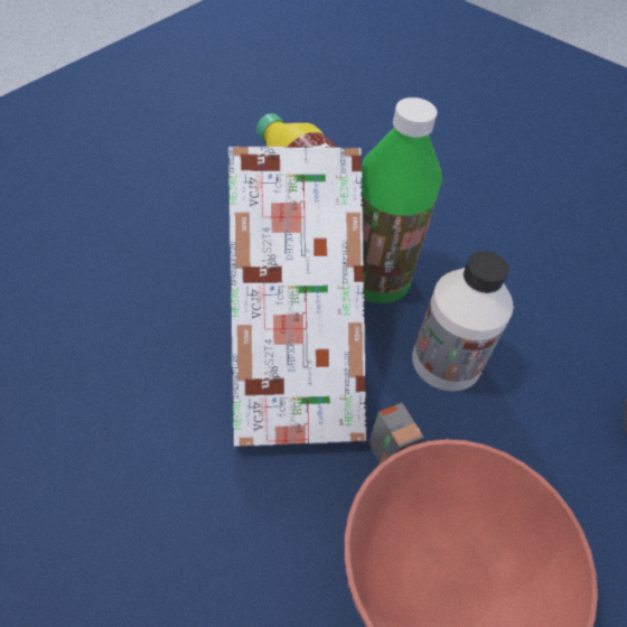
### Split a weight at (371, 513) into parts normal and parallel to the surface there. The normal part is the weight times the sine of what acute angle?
roughly 30°

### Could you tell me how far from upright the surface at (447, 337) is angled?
roughly 0°

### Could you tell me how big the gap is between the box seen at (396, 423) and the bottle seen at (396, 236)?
roughly 13.5 cm

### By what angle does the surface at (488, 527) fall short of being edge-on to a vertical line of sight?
roughly 52°

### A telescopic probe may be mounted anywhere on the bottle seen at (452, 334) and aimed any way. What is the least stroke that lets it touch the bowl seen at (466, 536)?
roughly 7.8 cm

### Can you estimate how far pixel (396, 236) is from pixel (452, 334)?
roughly 9.6 cm

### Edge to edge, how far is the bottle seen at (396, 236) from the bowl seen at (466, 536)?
roughly 17.0 cm

